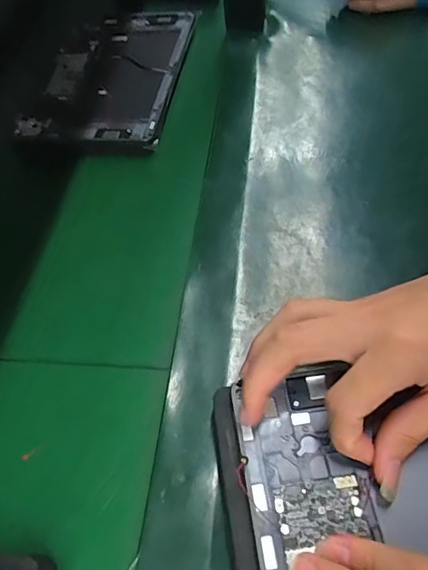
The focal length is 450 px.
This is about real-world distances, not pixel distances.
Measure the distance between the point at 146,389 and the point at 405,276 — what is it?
0.215m

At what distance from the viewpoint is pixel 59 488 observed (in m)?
0.287

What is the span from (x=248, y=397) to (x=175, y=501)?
0.079 m

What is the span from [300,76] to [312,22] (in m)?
0.100

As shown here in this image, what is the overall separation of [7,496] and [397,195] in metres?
0.377

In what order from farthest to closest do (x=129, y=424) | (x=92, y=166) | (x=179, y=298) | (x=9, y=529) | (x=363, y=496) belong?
(x=92, y=166) → (x=179, y=298) → (x=129, y=424) → (x=9, y=529) → (x=363, y=496)

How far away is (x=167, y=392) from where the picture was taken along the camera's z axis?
0.301m

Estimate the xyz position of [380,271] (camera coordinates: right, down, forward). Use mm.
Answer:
(130, -10, 357)

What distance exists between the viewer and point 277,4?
55.7 centimetres

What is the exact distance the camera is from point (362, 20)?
533 mm

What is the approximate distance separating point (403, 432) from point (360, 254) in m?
0.167

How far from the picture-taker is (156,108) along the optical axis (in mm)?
475

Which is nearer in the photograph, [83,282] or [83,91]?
[83,282]

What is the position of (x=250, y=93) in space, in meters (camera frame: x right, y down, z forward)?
(0.039, -0.203, 0.481)

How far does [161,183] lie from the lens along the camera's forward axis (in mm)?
439

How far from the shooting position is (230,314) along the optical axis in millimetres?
338

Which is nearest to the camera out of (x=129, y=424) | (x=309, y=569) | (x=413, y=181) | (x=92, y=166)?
(x=309, y=569)

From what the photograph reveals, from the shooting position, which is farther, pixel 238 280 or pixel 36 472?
pixel 238 280

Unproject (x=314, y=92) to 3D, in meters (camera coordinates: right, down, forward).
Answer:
(0.107, -0.205, 0.481)

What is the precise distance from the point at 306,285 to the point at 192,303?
0.090 m

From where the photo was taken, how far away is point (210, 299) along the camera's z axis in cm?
34.6

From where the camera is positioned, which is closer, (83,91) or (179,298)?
(179,298)

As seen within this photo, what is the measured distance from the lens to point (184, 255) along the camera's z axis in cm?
37.7
